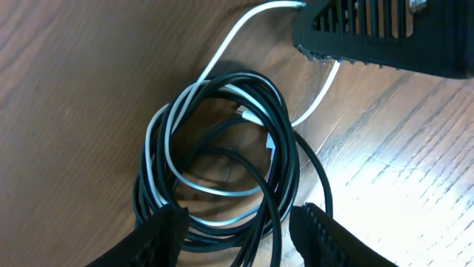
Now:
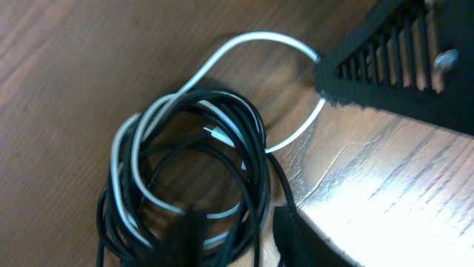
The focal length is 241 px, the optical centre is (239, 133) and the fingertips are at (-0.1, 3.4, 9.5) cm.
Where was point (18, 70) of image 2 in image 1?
[26, 51]
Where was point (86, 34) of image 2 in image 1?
[92, 13]
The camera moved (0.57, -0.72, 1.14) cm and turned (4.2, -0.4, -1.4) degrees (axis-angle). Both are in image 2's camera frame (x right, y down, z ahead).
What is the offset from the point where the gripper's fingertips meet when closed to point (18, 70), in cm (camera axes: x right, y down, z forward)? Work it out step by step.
In image 1: (26, 51)
Lens distortion: small, but the parallax is too slight for a reliable depth
Depth by eye ≈ 19.8 cm
Right of the camera ≈ -18.4 cm
Down from the camera ≈ -5.2 cm
Offset = (right, down, depth) - fingertips = (-18.4, -5.2, 19.8) - (-0.1, 3.4, 9.5) = (-18.3, -8.6, 10.3) cm
Is that point where the fingertips would close? no
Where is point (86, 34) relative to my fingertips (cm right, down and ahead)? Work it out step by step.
In image 1: (92, 13)
Lens distortion: small
Corrected for the turn = (92, 13) rotated by (-4.2, 0.4, 1.4) degrees = (102, 31)
Shift in x = 102 - 86 = 16 px
Pixels from centre = 102 - 239 = -137 px
Depth = (focal length × move right - pixels from centre × move ahead) / shift = (241 × 0.57 - (-137) × 1.14) / 16 = (137.37 - (-156.18)) / 16 = 293.55 / 16 = 18.3 cm
Right of the camera ≈ -11.8 cm
Down from the camera ≈ -7.6 cm
Offset = (right, down, depth) - fingertips = (-11.8, -7.6, 18.3) - (-0.1, 3.4, 9.5) = (-11.7, -11.0, 8.8) cm
Is that point where the fingertips would close? no
